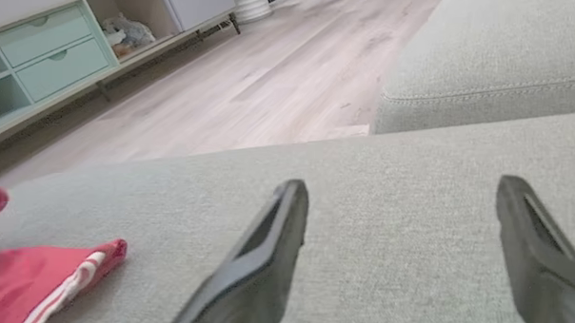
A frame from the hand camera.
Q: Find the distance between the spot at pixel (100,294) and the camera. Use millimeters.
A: 274mm
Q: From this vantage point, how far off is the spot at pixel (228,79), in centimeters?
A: 219.1cm
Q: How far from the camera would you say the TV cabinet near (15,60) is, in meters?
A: 2.042m
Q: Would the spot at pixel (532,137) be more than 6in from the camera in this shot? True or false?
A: True
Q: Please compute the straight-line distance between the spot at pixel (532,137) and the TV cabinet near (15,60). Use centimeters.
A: 216.3cm
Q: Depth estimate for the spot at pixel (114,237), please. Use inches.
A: 13.2in
